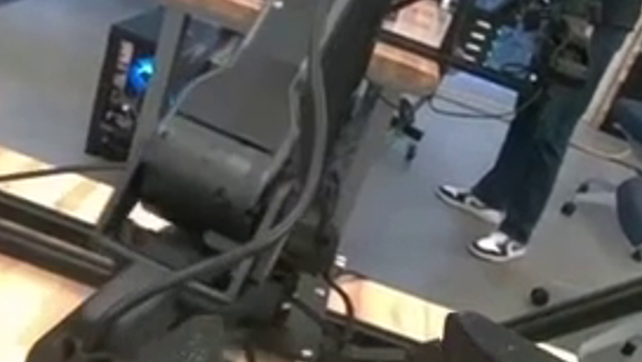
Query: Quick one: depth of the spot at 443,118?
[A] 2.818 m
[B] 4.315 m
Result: [B]
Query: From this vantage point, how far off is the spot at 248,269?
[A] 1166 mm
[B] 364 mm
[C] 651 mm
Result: [B]
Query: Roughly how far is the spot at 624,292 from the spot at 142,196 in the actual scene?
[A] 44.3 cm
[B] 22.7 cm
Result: [A]
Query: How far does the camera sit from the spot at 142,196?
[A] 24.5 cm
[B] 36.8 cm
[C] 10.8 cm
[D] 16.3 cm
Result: [B]
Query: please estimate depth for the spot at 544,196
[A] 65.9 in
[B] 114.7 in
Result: [B]
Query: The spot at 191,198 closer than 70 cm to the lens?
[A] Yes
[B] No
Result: [A]
